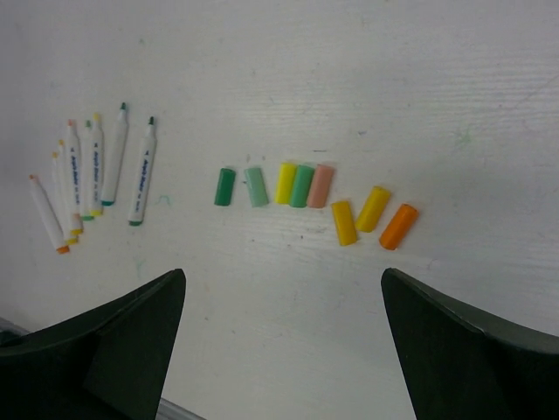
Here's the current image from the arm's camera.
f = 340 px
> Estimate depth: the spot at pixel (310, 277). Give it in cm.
27 cm
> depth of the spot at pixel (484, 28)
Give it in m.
0.19 m
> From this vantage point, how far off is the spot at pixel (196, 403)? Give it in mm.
361 mm
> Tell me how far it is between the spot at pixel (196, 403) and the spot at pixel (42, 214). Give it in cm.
31 cm
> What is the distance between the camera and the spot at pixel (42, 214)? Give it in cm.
44 cm
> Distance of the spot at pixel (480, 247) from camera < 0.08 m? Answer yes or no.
No
